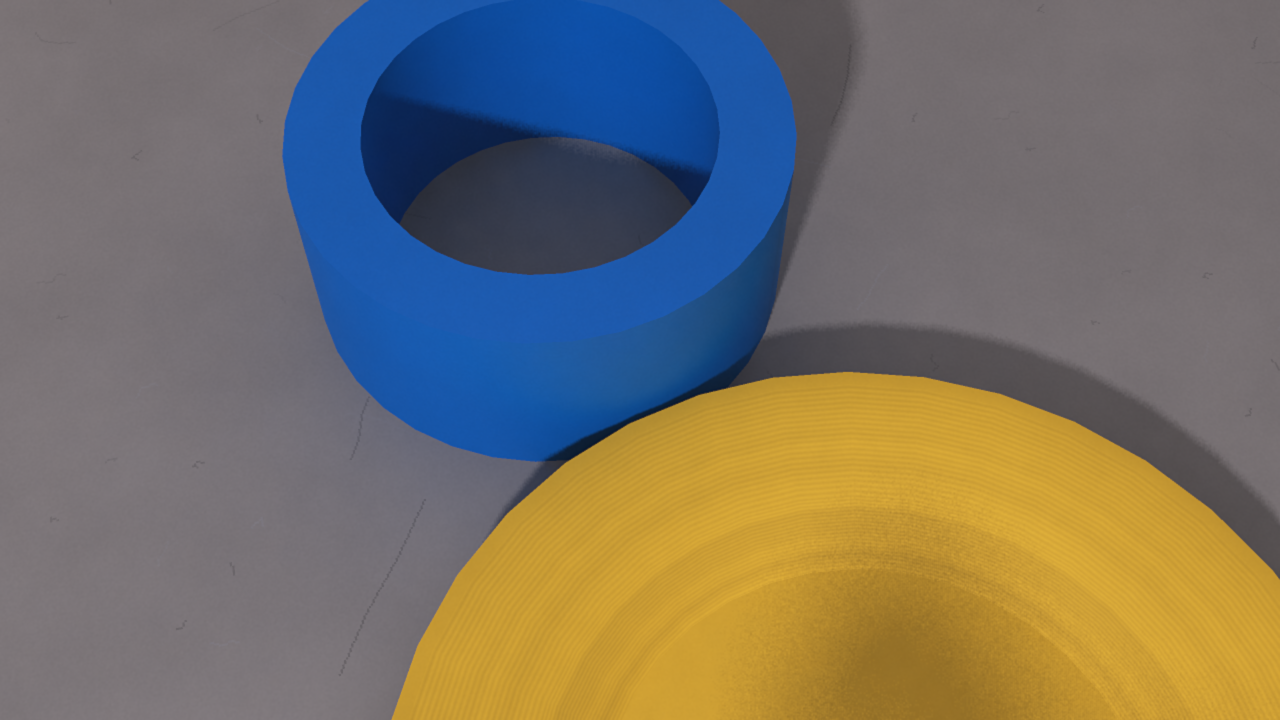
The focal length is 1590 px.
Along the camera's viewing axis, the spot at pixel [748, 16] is 41.9 cm out.
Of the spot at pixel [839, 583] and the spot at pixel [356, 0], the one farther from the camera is the spot at pixel [356, 0].
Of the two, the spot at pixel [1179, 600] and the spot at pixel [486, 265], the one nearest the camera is the spot at pixel [1179, 600].
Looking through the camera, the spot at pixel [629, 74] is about 37.0 cm away.
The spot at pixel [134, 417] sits 35.3 cm from the camera.
